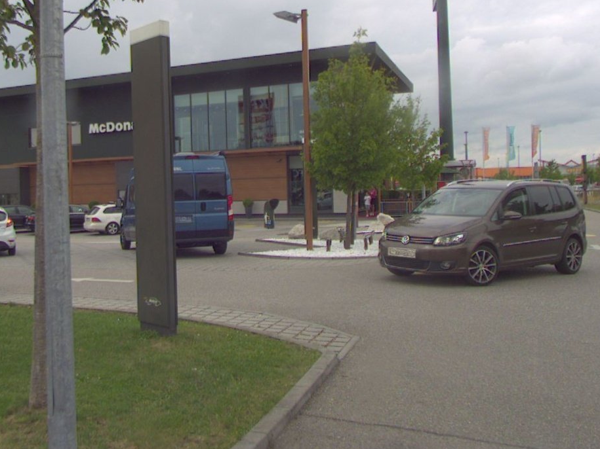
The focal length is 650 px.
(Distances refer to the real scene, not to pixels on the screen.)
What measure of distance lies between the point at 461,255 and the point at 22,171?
40.1m

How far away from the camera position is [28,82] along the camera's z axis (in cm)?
4208

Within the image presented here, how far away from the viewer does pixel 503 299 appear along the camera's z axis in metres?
9.51

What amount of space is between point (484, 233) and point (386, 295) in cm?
224

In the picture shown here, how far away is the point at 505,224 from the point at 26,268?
30.8ft

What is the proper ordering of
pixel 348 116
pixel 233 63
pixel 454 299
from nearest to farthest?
pixel 454 299 < pixel 348 116 < pixel 233 63

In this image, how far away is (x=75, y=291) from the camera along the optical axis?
390 inches

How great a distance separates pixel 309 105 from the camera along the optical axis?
16523mm

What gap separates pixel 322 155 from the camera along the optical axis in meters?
15.9

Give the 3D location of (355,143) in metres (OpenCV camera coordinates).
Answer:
(1.26, -1.85, 15.70)

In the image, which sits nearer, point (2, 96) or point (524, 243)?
point (524, 243)

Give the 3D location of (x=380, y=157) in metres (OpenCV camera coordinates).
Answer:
(1.84, -1.54, 15.92)

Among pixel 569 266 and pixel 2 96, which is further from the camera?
pixel 2 96

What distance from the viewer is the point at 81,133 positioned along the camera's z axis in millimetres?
2924

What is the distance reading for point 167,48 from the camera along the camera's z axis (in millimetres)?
6143

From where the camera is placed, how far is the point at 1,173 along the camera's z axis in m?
44.0

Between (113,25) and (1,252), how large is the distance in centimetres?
1566

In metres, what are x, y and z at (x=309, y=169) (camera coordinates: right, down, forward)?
(0.20, -1.32, 16.58)

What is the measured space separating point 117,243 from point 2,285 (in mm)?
11397

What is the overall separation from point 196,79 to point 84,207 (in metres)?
39.0

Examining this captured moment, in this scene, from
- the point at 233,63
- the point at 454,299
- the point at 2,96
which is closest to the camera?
the point at 454,299

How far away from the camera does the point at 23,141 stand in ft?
146

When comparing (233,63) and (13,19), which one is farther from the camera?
(233,63)
